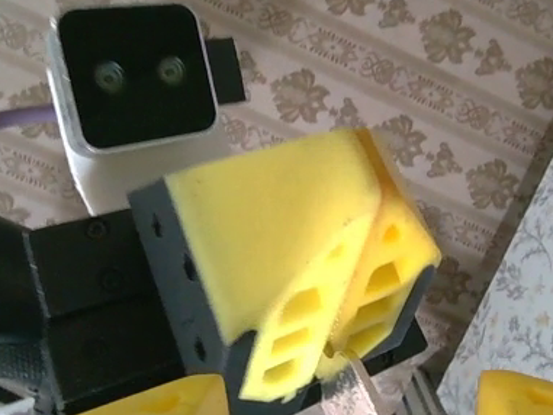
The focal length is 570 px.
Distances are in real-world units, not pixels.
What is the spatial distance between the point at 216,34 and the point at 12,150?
0.918 feet

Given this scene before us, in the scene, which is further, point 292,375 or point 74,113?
point 74,113

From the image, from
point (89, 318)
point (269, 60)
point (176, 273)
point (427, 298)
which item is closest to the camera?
point (176, 273)

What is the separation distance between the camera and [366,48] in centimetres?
67.5

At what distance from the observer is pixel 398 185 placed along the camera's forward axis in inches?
3.86

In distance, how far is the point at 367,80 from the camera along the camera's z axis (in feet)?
2.240

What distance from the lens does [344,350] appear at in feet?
0.406

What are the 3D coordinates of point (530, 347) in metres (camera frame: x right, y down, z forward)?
(0.242, 0.134, 0.520)

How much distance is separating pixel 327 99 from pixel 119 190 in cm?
54.1

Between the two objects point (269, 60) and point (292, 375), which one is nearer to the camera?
point (292, 375)

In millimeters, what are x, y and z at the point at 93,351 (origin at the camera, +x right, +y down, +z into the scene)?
(-44, 35, 146)

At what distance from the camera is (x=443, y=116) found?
68.9cm

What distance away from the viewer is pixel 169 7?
17.4cm

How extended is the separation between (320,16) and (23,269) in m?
0.534

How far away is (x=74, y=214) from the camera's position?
72.3 centimetres

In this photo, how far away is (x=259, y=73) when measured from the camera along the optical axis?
684 mm

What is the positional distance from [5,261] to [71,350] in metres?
0.090
